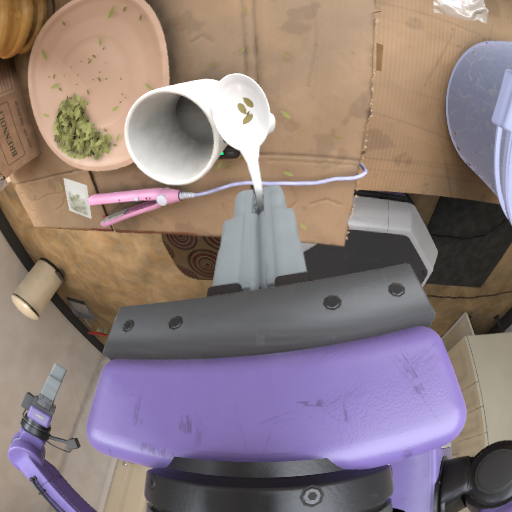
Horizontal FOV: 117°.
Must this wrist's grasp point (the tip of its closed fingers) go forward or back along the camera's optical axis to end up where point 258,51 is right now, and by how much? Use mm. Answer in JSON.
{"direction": "forward", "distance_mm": 45}

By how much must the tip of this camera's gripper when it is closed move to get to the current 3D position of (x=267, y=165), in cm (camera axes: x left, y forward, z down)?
(-0.9, 13.5, -7.8)

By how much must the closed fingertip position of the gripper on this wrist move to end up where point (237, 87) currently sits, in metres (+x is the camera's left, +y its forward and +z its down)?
(0.015, -0.031, -0.066)

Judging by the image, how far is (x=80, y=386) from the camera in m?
1.829

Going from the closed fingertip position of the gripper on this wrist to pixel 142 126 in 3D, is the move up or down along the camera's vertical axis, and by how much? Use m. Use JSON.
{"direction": "up", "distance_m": 0.081}

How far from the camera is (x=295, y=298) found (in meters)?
0.065

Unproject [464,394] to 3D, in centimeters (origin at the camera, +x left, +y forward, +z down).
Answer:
(-102.8, 80.3, 68.3)

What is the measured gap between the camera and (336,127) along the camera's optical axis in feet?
0.786

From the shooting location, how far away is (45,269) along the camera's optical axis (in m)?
1.266

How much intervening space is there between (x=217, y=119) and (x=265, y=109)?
2.8 centimetres

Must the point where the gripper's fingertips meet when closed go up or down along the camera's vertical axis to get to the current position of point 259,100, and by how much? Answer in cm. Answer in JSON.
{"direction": "up", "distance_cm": 5.8}

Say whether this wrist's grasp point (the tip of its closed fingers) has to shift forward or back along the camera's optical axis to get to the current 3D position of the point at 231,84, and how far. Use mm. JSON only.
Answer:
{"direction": "back", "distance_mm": 32}

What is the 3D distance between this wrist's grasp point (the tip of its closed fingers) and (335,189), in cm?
17.8

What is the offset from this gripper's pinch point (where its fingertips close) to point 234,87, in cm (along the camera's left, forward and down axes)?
(1.6, -3.1, -6.6)

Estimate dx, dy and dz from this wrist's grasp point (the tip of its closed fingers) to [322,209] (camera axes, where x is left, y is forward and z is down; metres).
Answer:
(-0.082, 0.165, -0.031)

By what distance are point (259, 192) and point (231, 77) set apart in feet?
0.228

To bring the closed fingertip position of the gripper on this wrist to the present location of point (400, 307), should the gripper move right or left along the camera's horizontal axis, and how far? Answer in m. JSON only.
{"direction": "right", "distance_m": 0.031}

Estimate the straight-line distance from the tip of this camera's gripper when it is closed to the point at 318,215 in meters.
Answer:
0.191

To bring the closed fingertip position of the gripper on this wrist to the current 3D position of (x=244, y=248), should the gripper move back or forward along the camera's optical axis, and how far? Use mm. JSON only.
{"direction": "back", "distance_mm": 49}

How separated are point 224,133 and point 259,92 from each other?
0.103 ft
